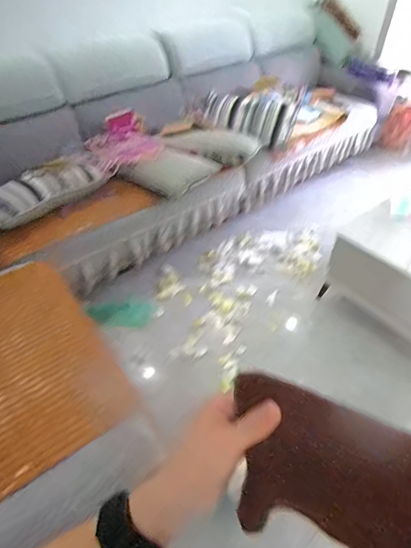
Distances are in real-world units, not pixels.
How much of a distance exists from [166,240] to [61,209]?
1.722 ft

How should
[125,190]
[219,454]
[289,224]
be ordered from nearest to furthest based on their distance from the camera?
1. [219,454]
2. [125,190]
3. [289,224]

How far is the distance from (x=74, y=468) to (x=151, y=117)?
1.650 m

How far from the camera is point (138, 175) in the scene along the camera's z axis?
1704mm

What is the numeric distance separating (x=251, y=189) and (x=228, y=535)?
1.610 meters

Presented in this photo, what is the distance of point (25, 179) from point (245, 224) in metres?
1.178

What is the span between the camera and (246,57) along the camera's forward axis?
7.315ft

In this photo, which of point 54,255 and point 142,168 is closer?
point 54,255

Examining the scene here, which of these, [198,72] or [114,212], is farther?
[198,72]

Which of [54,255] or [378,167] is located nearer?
[54,255]

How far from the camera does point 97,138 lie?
1712mm

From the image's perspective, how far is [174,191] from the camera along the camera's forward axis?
1712 mm

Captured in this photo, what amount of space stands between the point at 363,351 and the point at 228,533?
1.016 meters

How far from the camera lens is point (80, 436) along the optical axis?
0.966 m

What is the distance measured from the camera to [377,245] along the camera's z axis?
153.7 cm

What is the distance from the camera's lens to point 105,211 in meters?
1.628

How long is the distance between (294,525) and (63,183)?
1.511 metres

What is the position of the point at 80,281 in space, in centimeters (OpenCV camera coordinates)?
(-56.2, 3.4, 162.5)

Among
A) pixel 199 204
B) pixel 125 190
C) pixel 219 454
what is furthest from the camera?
pixel 199 204

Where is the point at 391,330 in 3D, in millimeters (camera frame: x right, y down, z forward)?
(855, 257, 1697)

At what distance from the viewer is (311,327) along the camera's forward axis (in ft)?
6.028

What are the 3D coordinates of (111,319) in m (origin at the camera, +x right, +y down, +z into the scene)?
(-0.431, 0.205, 1.663)

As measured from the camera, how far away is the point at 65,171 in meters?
1.557
